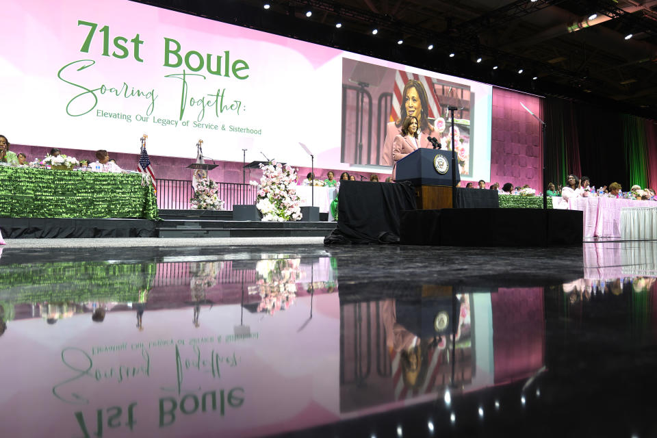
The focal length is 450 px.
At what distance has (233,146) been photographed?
877cm

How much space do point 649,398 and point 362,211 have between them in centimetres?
368

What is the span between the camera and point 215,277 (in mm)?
1362

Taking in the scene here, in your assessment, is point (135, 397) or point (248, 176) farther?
point (248, 176)

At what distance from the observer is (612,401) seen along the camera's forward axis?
1.11ft

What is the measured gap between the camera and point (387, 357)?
47 cm

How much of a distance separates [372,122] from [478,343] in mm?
10366

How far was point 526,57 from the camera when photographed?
13.5 m

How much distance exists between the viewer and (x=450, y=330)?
0.61 metres

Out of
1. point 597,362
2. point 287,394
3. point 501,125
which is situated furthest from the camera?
point 501,125

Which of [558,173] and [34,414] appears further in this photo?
[558,173]

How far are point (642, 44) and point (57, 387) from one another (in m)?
15.6

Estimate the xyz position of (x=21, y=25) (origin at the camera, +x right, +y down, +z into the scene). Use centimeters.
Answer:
(-501, -316, 728)

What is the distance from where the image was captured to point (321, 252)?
2.71 metres

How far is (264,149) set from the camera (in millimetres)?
9078

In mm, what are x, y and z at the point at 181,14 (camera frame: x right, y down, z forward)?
(-2753, -3813, 8320)

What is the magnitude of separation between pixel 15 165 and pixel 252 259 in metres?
4.26

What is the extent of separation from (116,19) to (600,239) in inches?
345

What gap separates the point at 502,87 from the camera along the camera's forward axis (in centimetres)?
1311

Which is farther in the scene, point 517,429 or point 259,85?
point 259,85

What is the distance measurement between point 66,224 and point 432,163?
409cm

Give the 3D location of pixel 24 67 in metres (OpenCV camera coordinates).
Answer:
(-4.97, -2.48, 7.28)

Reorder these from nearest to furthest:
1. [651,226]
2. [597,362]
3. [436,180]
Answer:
[597,362]
[436,180]
[651,226]
